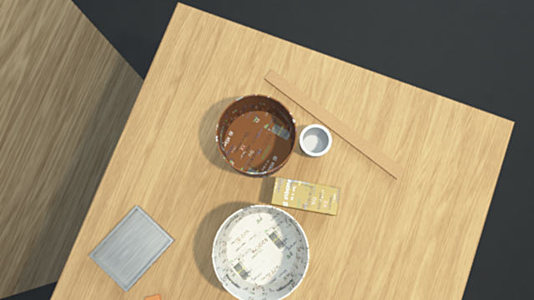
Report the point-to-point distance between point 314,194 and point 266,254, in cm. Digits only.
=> 12.4
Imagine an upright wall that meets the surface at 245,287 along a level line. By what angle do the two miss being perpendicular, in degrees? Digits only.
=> 83
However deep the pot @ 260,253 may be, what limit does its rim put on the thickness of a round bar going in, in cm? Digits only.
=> 12.3
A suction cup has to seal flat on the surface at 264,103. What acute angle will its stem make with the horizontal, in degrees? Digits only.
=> 1
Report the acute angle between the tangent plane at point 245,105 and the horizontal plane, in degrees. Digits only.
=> 89
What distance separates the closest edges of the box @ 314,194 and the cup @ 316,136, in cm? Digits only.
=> 4.0
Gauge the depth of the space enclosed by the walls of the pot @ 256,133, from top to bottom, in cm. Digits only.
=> 8.4
